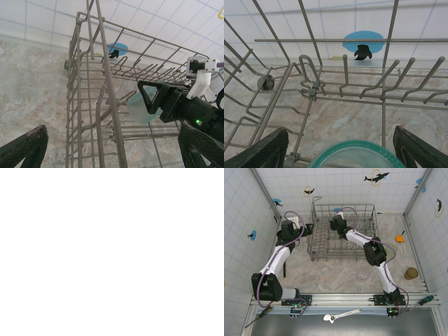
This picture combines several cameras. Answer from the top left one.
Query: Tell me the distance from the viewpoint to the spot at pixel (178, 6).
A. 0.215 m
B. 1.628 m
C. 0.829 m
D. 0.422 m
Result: D. 0.422 m
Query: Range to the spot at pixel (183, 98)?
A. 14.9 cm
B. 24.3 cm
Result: B. 24.3 cm
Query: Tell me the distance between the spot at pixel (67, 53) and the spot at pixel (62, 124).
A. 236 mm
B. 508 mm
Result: A. 236 mm
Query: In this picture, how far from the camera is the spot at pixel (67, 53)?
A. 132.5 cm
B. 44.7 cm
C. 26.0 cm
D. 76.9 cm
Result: B. 44.7 cm
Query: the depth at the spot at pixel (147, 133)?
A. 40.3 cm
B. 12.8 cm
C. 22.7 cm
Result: A. 40.3 cm
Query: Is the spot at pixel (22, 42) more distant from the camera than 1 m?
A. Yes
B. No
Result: B. No
